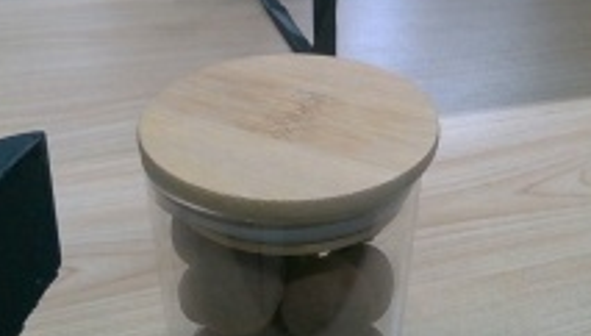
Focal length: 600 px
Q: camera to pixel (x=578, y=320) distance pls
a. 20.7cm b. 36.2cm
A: a. 20.7cm
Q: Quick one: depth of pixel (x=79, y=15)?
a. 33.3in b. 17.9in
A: b. 17.9in
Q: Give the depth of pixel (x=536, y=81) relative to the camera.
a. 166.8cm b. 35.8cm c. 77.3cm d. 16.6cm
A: b. 35.8cm
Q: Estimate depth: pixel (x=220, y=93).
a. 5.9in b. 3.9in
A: a. 5.9in
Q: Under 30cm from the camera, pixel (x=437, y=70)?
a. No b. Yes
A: a. No
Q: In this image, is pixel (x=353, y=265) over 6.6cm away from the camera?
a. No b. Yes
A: b. Yes
